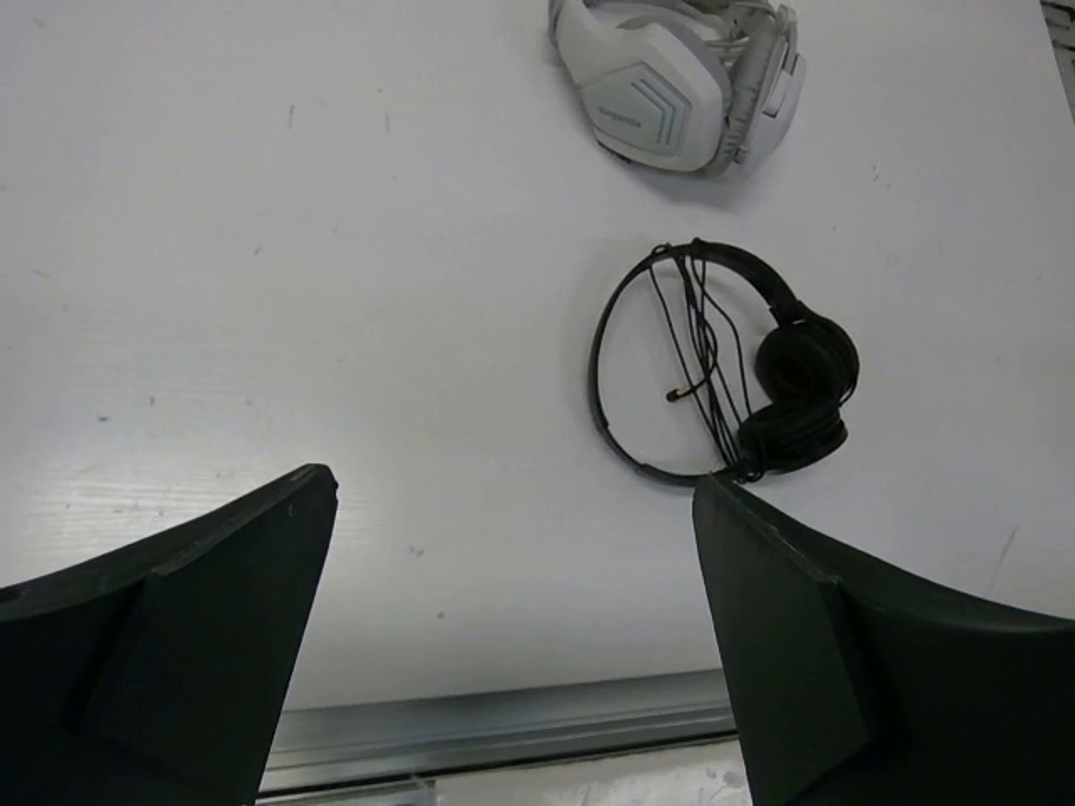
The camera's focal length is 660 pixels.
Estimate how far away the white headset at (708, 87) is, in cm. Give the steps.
Actual span ≈ 15.4 cm
Opposite edges: (578, 87), (800, 87)
Span in the image = 800 − 578 = 222 px
Distance = focal length × actual span ÷ span in the image = 660 × 15.4 ÷ 222 = 45.8 cm
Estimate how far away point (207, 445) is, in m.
0.375
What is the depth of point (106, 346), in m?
0.372
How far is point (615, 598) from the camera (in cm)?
42.6
